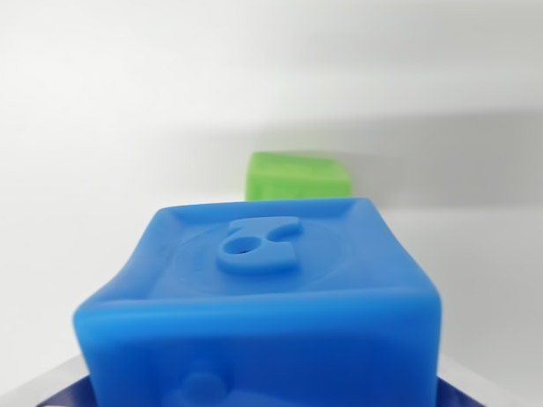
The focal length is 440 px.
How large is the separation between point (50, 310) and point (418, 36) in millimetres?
292

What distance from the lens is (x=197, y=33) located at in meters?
0.25

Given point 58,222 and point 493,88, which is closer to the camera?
point 493,88

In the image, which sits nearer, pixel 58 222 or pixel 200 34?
pixel 200 34

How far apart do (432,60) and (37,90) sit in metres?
0.23

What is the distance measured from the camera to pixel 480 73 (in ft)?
0.84

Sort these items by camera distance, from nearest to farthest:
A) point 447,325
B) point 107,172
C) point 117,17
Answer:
point 117,17 → point 107,172 → point 447,325

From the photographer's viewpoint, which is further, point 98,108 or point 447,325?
point 447,325

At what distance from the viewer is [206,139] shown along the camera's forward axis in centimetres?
27.1

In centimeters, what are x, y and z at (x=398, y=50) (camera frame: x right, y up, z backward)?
(7.2, 8.8, -25.5)

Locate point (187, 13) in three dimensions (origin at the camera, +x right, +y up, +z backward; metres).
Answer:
(-0.047, 0.107, -0.252)

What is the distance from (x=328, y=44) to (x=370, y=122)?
0.05 meters

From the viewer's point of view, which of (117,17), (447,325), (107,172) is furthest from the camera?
(447,325)

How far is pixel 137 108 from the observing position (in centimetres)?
26.7

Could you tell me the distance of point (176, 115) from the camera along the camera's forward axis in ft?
0.88

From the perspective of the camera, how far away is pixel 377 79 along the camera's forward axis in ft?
0.85

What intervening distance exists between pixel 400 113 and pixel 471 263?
0.11 m

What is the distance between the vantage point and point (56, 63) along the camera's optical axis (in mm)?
260

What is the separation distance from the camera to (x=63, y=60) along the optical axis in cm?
26.0

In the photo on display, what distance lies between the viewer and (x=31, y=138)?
0.27m

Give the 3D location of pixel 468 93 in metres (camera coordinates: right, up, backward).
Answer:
(0.115, 0.065, -0.261)

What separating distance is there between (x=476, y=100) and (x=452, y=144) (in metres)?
0.03

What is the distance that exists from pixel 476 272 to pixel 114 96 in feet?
0.83
